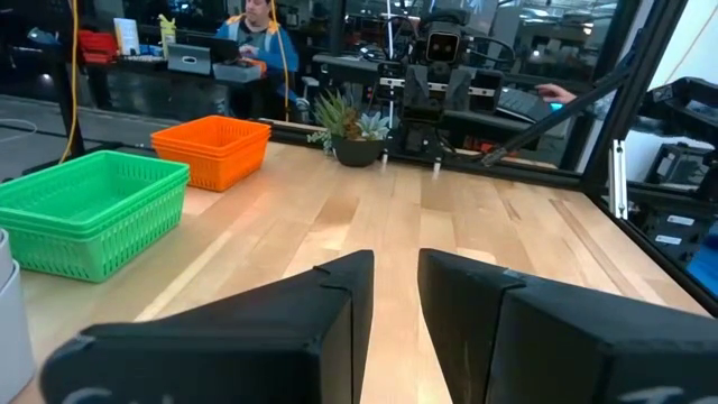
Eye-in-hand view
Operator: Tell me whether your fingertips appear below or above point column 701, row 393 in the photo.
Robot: Above.
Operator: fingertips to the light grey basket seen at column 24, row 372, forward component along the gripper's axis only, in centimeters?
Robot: 8.9 cm.
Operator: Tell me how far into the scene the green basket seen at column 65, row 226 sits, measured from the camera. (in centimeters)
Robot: 30.0 cm.
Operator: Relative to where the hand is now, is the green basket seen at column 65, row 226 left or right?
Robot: Left.
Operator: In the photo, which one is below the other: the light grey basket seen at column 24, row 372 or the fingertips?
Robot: The light grey basket seen at column 24, row 372.
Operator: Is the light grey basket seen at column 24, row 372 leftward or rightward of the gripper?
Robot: Left.
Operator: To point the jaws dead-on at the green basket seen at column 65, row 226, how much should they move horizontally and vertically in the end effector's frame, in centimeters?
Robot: Left by 25.8 cm; down by 6.2 cm.
